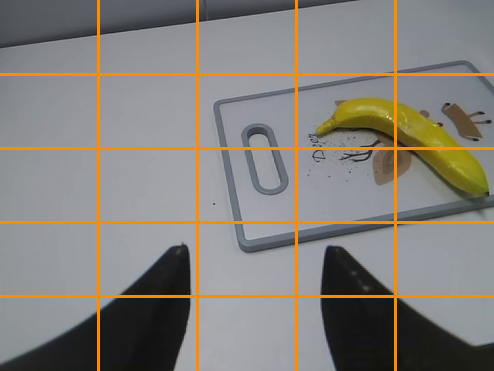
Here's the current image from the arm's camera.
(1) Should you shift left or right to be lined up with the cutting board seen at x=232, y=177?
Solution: left
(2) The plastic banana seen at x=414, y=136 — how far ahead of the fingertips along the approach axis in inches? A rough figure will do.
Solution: about 12 inches
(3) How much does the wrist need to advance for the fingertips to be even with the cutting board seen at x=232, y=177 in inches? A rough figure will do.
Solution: about 12 inches
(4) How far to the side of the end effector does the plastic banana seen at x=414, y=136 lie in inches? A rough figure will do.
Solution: right 7 inches
